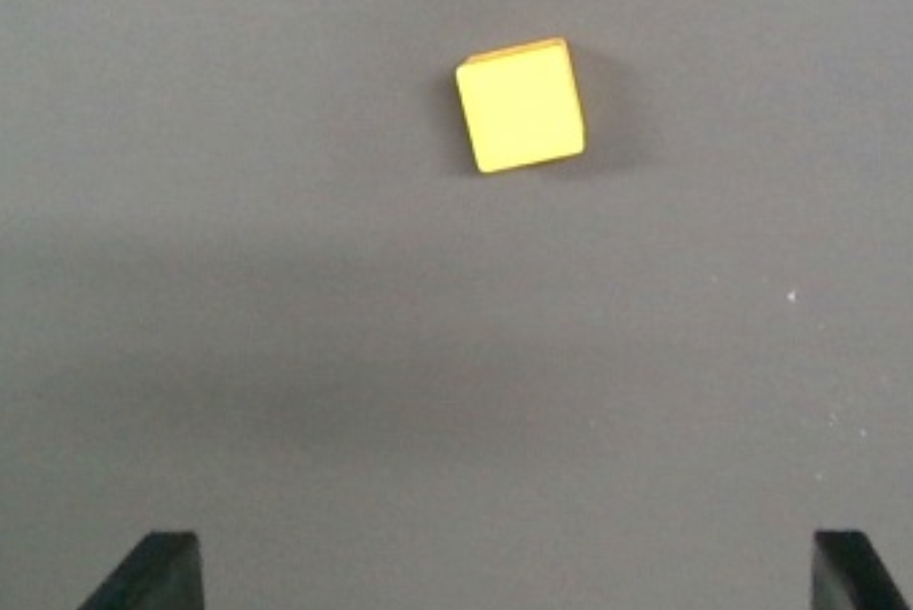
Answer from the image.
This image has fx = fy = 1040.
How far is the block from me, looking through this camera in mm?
474 mm.
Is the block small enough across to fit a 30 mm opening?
No.
